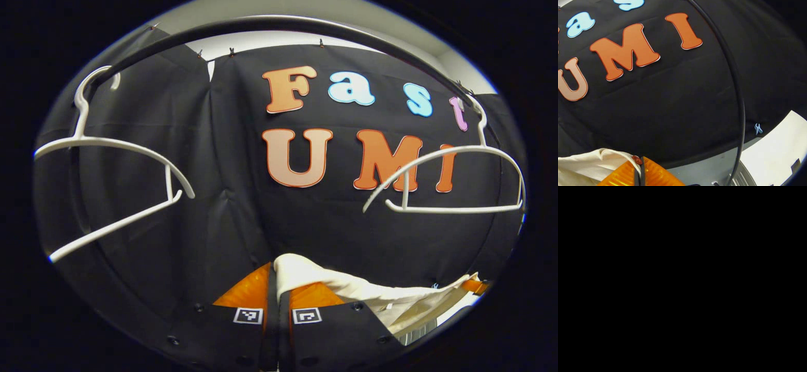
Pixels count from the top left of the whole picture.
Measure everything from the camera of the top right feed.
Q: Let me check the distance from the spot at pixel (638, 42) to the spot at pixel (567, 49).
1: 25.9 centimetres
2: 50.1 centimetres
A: 2
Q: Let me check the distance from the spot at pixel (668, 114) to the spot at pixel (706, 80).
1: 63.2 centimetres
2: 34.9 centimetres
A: 2
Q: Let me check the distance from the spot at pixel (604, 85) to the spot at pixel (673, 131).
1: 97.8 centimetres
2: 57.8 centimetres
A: 2
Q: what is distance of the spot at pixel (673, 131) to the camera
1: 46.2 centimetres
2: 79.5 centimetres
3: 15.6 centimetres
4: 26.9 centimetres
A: 2
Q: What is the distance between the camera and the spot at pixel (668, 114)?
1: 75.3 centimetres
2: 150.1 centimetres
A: 1
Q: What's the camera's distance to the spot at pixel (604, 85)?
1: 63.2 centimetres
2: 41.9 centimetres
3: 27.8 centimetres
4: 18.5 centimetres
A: 1
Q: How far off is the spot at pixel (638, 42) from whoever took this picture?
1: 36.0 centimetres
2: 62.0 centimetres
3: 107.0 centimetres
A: 2
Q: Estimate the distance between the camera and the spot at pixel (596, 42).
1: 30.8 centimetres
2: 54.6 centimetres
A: 2
